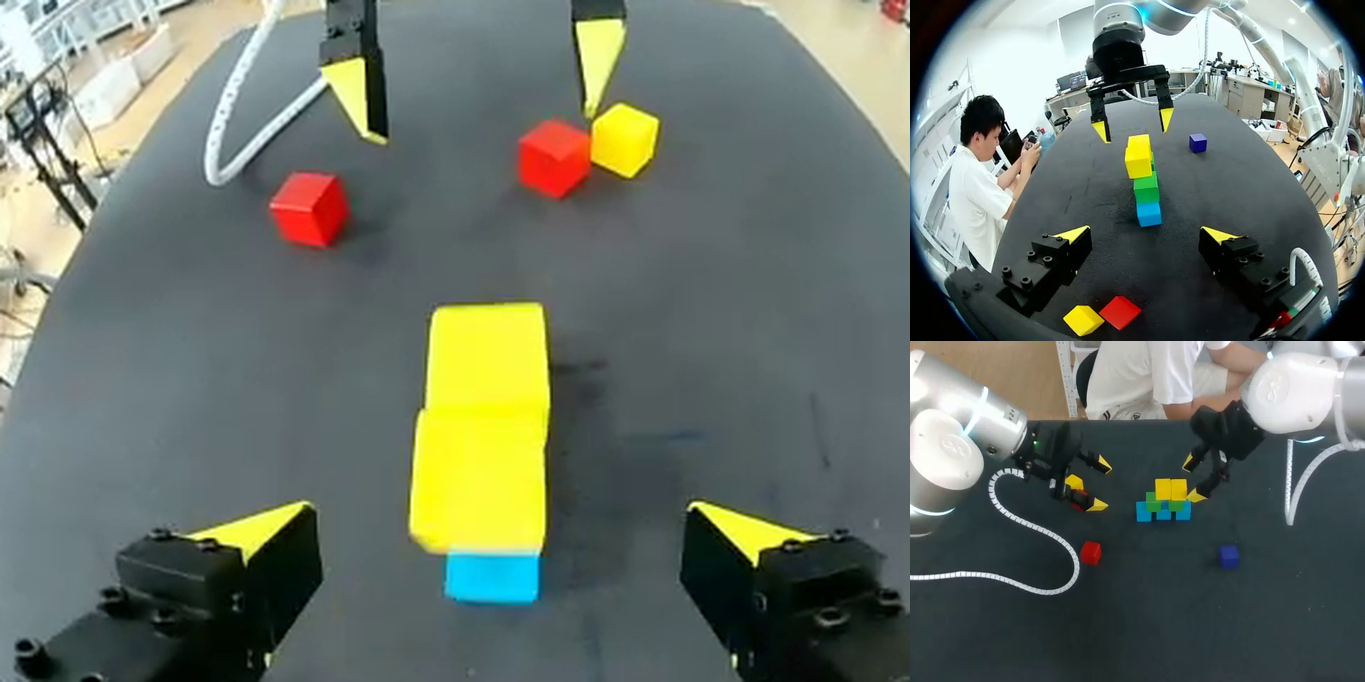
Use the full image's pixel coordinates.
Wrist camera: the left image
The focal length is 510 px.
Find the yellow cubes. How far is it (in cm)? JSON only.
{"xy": [483, 419], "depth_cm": 11.9}
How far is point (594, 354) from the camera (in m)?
0.230
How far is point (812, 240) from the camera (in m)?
0.267
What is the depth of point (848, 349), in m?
0.226
